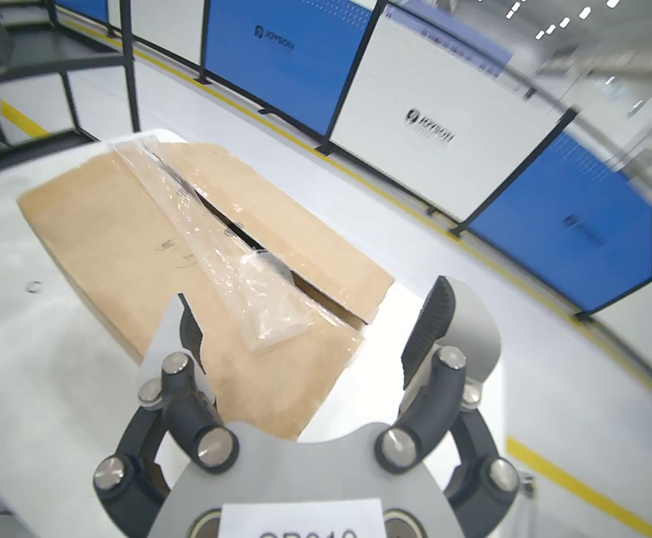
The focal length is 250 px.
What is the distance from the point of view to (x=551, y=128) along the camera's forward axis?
63.04 inches

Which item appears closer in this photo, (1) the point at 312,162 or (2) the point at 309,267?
(2) the point at 309,267

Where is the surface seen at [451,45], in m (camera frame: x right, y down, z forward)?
(0.940, -1.589, 1.566)

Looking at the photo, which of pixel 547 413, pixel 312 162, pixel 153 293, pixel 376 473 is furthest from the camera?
pixel 312 162

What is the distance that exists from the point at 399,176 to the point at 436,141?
423 millimetres

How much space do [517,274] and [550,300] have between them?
0.389m

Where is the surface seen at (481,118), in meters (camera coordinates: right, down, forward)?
(1.246, -1.164, 1.754)

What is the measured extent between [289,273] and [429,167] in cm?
233.9

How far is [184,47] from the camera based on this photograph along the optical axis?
2235 mm

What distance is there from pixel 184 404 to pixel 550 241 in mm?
2887

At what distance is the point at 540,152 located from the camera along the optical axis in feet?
5.624

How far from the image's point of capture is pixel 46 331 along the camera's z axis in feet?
0.924

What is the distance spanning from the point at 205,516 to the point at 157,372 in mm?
45

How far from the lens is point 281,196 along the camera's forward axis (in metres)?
0.316

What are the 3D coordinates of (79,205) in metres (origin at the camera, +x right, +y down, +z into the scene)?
(-0.213, -0.059, 0.208)

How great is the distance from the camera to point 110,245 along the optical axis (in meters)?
0.198

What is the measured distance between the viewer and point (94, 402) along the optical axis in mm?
262

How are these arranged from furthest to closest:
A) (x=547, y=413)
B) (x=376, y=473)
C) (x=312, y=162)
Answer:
(x=312, y=162) → (x=547, y=413) → (x=376, y=473)

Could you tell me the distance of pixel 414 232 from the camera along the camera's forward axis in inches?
79.97

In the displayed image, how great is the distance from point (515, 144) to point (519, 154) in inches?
3.49

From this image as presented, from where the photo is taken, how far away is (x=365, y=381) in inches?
15.01

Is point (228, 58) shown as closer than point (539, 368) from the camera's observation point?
No

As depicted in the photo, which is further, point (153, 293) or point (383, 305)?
point (383, 305)
